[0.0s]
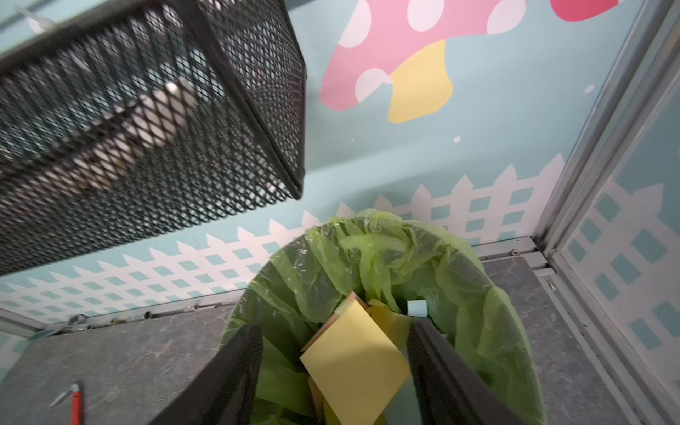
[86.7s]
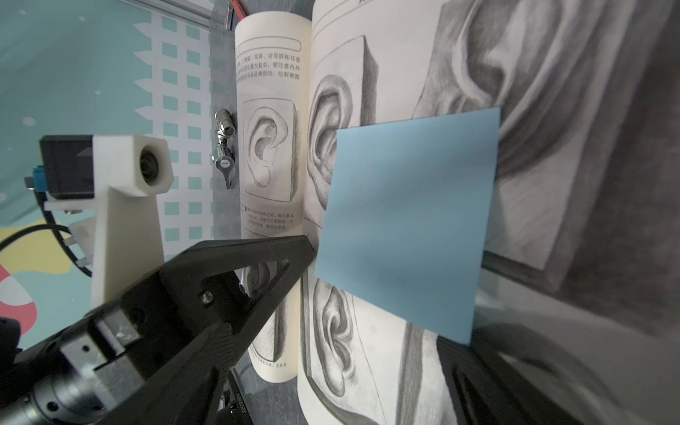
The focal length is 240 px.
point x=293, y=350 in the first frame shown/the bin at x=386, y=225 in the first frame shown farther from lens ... point x=293, y=350 in the first frame shown
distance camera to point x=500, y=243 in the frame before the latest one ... 43.9 centimetres
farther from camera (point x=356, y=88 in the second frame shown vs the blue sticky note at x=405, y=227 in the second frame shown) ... point x=356, y=88 in the second frame shown
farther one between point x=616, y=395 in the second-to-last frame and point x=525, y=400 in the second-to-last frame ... point x=616, y=395 in the second-to-last frame
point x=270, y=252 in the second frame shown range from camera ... 14.7 centimetres
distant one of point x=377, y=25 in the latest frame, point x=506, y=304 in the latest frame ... point x=377, y=25 in the latest frame
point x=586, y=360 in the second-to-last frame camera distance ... 30.0 centimetres
